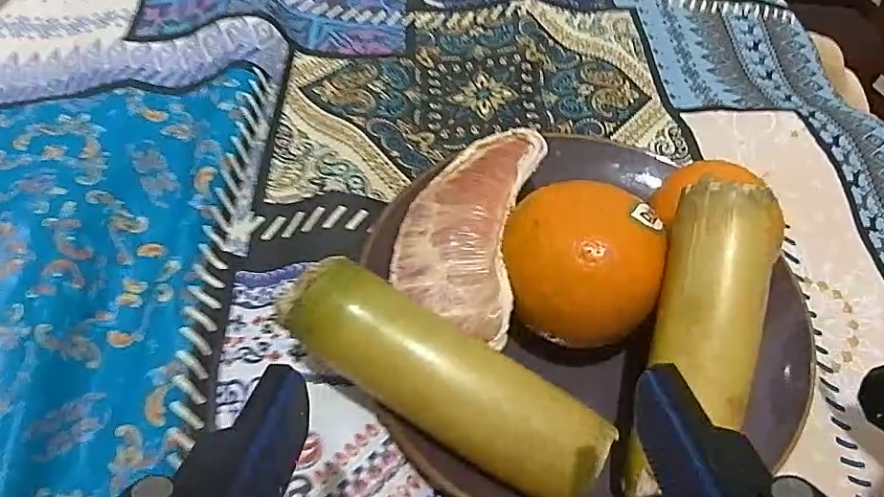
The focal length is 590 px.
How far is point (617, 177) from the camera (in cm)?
27.8
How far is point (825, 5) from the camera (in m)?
1.784
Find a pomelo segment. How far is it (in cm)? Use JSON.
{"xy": [464, 237], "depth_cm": 22.2}
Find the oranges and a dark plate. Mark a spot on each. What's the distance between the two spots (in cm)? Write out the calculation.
Oranges: at (583, 260), depth ≈ 20.1 cm
Dark plate: at (798, 372), depth ≈ 21.5 cm
Offset across the image ≈ 11.0 cm
Depth offset = 21.5 - 20.1 = 1.4 cm
Straight-line distance = √(offset across the image² + depth offset²) = √(11.0² + 1.4²) = 11.1 cm
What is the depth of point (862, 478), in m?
0.206
